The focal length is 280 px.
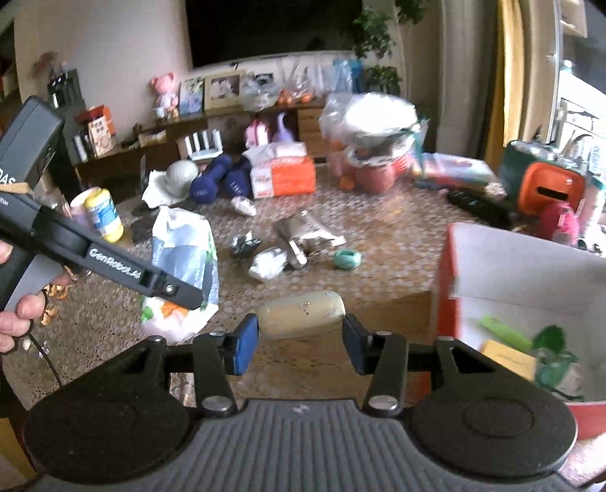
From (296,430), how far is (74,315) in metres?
0.48

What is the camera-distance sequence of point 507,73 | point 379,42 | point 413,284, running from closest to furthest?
point 413,284 < point 507,73 < point 379,42

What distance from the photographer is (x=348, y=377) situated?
268mm

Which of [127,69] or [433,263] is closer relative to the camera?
[433,263]

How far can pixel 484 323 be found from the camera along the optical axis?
0.28 metres

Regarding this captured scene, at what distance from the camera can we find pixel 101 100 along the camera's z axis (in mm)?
1771

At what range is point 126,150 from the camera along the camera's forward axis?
174.0 cm

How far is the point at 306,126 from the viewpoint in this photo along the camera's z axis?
5.163 feet

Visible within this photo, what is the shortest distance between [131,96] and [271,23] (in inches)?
50.21

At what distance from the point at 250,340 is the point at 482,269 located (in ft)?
1.03

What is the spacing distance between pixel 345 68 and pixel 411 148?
1328 mm

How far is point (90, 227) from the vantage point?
1.562 ft

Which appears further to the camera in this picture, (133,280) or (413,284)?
(413,284)

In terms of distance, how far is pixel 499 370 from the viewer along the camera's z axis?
0.195 ft

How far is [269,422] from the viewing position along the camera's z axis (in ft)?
0.17

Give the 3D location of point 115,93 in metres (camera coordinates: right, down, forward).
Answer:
(-1.569, -1.353, 1.742)

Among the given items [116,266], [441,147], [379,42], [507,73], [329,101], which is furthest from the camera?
[441,147]

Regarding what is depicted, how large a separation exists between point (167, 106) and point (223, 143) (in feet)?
1.78

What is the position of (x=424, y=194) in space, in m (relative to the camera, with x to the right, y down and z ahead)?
(0.267, -0.126, 0.561)

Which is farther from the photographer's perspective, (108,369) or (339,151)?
(339,151)

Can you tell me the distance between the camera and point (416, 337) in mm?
297

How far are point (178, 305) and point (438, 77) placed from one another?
1926 millimetres

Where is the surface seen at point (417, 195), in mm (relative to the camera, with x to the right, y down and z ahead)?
(251, -123, 560)
